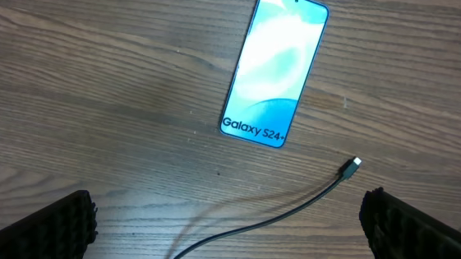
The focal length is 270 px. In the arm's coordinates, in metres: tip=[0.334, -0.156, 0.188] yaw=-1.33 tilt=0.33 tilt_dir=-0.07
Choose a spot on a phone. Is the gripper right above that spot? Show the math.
Phone: at (290, 16)
Spot straight below the gripper: (202, 116)
Error right in the picture ≈ 0.088 m
Error up in the picture ≈ 0.105 m
Picture right, in the arm's axes = (cos(yaw), sin(yaw)) = (cos(-1.33), sin(-1.33)) = (0.238, -0.971)
Picture up, in the arm's axes = (-sin(yaw), cos(yaw)) = (0.971, 0.238)
Move = error right × picture right + error up × picture up = 0.088 × (0.238, -0.971) + 0.105 × (0.971, 0.238) = (0.123, -0.060) m
New position = tip + move = (0.334, -0.156) + (0.123, -0.060) = (0.457, -0.216) m
Distance to move = √(0.123² + (-0.060)²) = 0.137 m
Lined up (within 0.02 m)? 0.137 ≥ 0.02, so no
